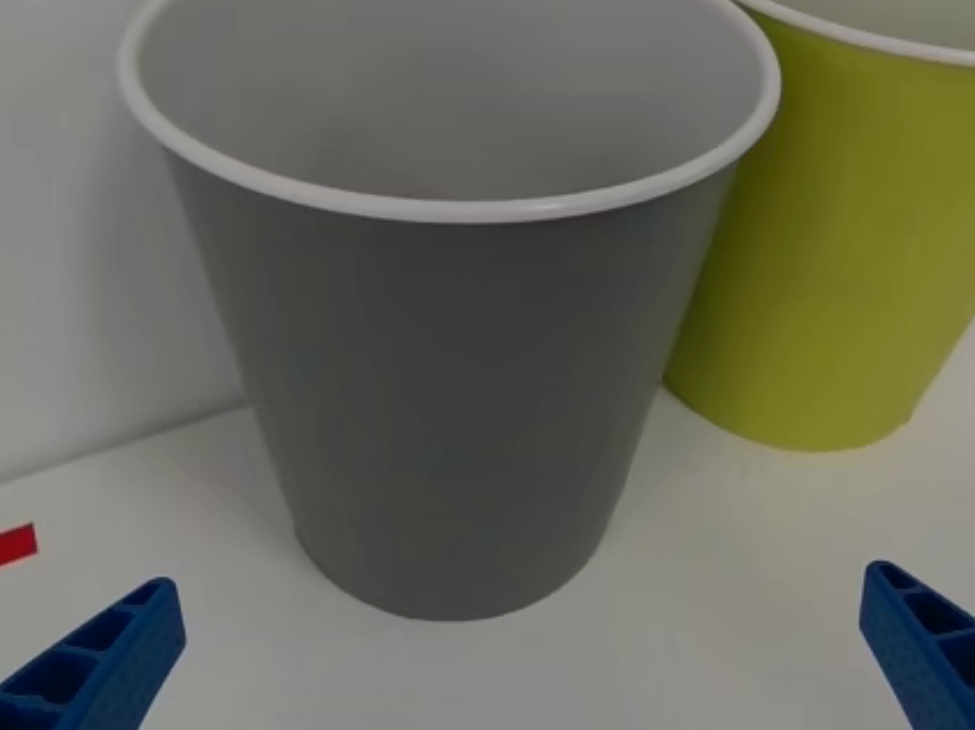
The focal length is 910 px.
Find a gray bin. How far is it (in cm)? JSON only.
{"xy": [450, 253], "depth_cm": 23.4}
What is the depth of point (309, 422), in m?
0.32
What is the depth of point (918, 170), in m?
0.34
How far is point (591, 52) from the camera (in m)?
0.38
